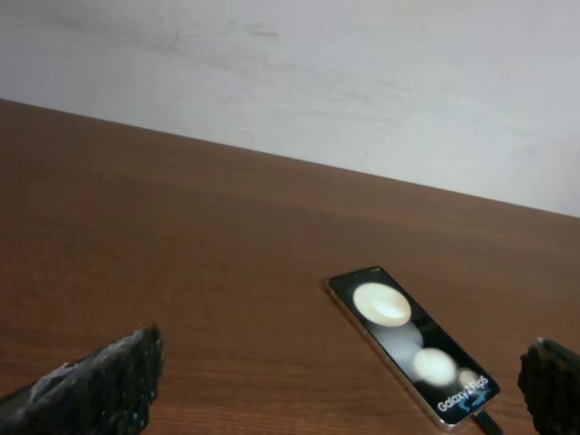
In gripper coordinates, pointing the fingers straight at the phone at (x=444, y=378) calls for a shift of 7 cm right and 18 cm down.
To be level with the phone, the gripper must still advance 15 cm.
